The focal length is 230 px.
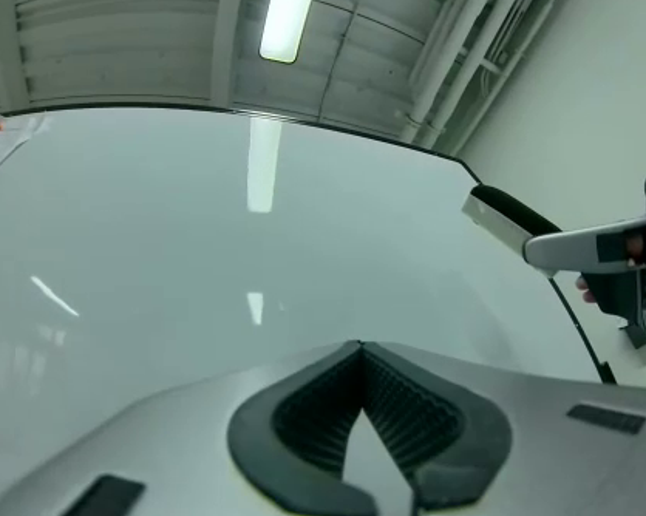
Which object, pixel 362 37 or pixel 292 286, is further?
pixel 362 37

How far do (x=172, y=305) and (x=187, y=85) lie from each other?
1715mm

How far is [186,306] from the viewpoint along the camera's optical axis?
0.179 m

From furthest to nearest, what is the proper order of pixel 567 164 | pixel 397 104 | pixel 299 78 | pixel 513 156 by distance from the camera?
pixel 397 104 → pixel 299 78 → pixel 513 156 → pixel 567 164

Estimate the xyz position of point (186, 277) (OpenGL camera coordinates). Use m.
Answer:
(-0.118, -0.018, -0.193)

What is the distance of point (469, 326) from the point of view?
228mm

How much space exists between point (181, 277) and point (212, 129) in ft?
0.883

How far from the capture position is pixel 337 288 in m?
0.223

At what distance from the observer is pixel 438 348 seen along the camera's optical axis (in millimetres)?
206

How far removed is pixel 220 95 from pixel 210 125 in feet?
3.769

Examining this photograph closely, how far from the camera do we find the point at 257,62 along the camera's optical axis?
1164 millimetres

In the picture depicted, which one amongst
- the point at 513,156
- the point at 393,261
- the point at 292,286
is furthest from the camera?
the point at 513,156

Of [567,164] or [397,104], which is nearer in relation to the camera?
[567,164]

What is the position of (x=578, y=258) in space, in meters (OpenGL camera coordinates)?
(0.170, -0.006, -0.102)

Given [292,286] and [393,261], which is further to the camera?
[393,261]

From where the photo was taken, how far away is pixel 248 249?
224 millimetres

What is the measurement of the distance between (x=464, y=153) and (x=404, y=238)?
1.651 meters

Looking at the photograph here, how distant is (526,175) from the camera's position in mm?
998

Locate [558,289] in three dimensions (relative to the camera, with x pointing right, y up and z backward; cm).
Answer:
(44.6, -7.5, -31.4)

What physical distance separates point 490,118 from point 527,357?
1.686m

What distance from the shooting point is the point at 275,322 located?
191 mm

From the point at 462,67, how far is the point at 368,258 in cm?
153.6

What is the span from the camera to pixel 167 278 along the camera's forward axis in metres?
0.188
